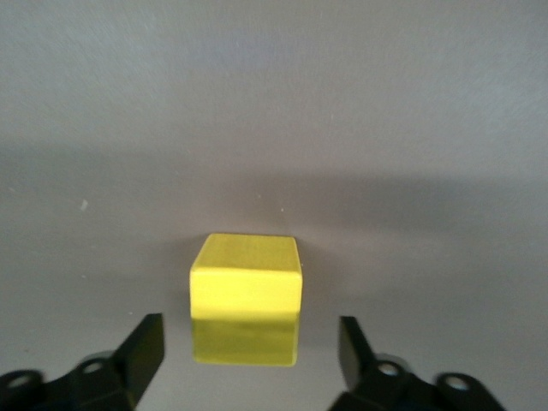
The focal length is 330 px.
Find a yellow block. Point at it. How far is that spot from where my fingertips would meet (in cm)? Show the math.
Where the fingertips would meet: at (254, 327), depth: about 16.4 cm
Yellow block: at (246, 277), depth: about 14.2 cm
Ahead = object depth - fingertip depth = 14.2 - 16.4 = -2.2 cm
Right of the fingertips: about -0.2 cm
Down from the fingertips: about -2.9 cm
Straight-line distance = sqrt(ahead^2 + right^2 + down^2) = sqrt((-2.2)^2 + (-0.2)^2 + (-2.9)^2) = 3.6 cm
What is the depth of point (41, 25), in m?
0.162
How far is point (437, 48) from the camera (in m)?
0.166
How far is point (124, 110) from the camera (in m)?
0.172
